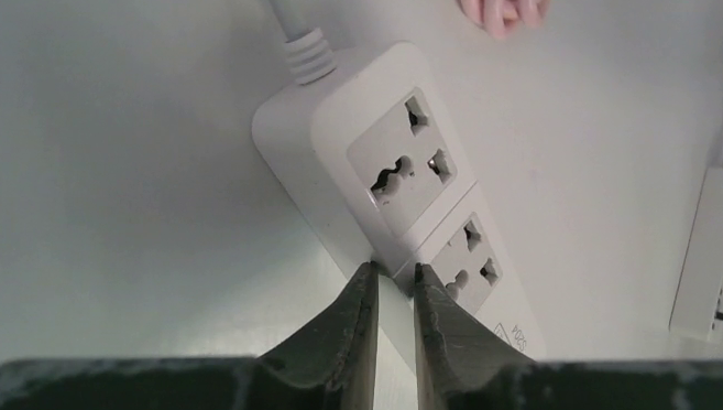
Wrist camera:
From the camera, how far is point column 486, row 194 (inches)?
8.3 inches from the camera.
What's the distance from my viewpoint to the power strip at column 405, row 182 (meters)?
The power strip at column 405, row 182 sits about 0.138 meters away.
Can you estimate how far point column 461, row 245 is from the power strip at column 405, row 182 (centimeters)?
Around 3.5 centimeters, point to point.
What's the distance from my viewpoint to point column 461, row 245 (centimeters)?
Looks like 15.8 centimeters.
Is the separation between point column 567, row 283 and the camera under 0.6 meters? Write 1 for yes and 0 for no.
1
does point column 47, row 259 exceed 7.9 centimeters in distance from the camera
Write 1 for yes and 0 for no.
1
